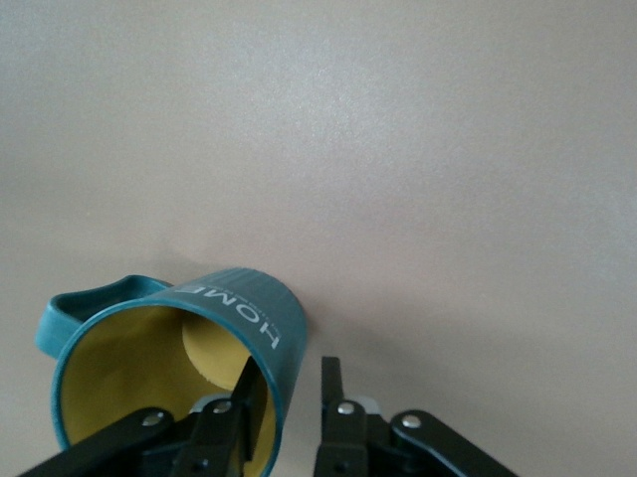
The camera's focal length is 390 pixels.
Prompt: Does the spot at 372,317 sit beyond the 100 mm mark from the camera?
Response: Yep.

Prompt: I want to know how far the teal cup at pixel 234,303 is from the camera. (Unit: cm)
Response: Somewhere near 15 cm.

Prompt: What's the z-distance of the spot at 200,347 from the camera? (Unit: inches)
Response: The camera is 9 in from the spot at 200,347.

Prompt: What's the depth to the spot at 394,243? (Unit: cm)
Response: About 22 cm.

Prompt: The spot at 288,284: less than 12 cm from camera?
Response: Nope.

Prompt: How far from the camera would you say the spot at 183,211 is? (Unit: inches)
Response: Close to 9 in.

